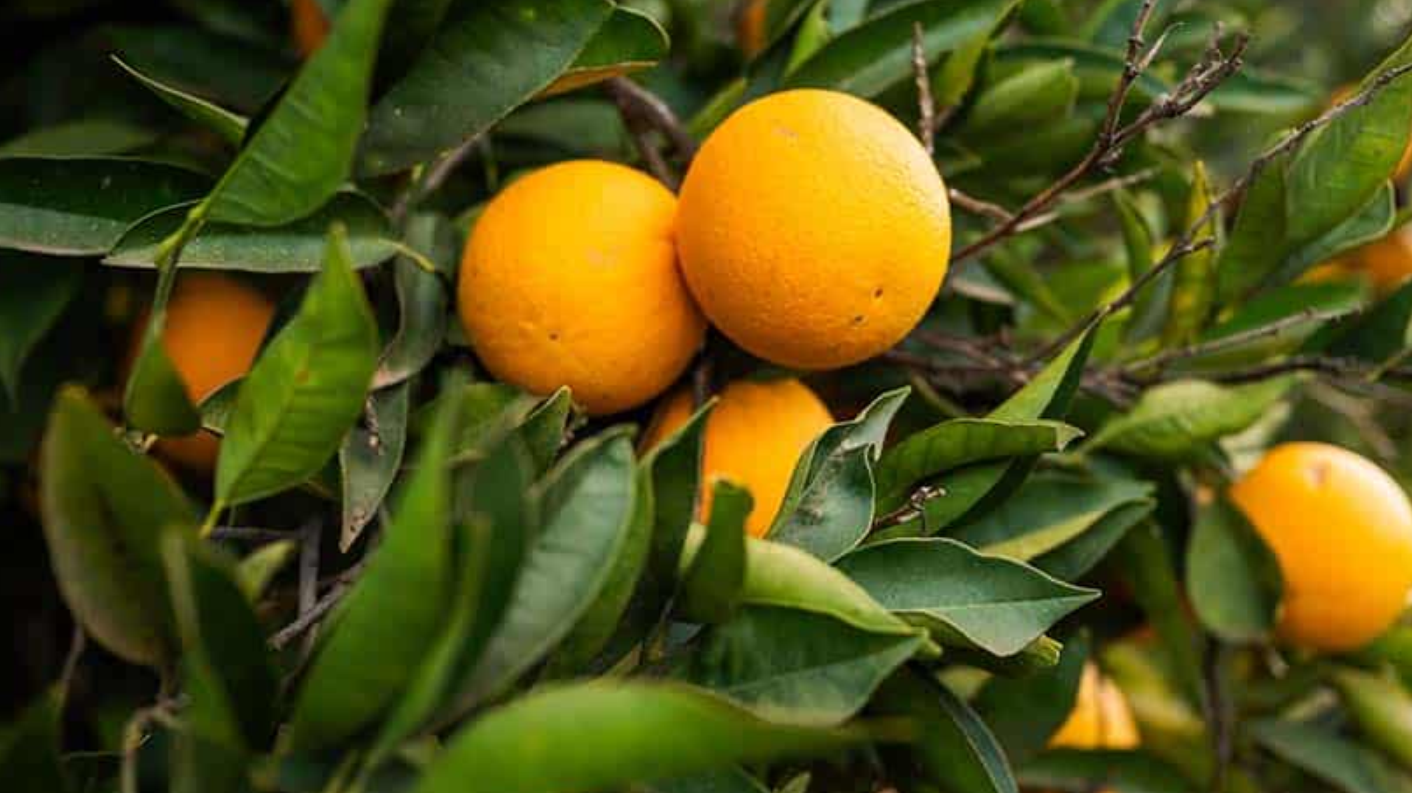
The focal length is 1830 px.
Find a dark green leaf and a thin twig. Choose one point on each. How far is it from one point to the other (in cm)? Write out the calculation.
Dark green leaf: at (594, 746), depth: about 37.6 cm
Thin twig: at (924, 90), depth: about 54.3 cm
Difference across the image: about 18.0 cm
Depth difference = 54.3 - 37.6 = 16.7 cm
Total distance = sqrt(difference across the image^2 + depth difference^2) = sqrt(18.0^2 + 16.7^2) = 24.6 cm
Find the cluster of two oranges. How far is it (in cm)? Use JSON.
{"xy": [720, 258], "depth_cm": 50.5}
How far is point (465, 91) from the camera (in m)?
0.497
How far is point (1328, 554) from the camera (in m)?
0.639
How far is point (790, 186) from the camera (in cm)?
49.7
